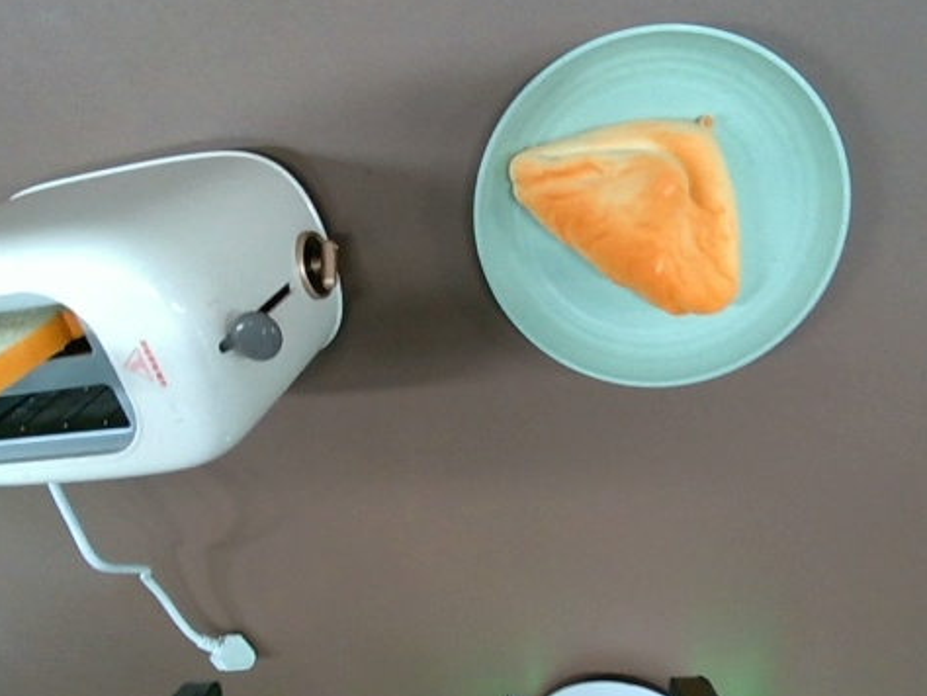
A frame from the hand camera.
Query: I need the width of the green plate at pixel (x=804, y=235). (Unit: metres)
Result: About 0.200 metres across.
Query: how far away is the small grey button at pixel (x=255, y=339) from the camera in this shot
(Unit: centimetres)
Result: I'd estimate 34.6 centimetres.
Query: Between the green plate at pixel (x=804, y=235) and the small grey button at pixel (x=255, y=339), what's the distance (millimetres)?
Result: Approximately 294 millimetres.
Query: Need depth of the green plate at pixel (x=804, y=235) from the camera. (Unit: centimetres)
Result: 41.1 centimetres.
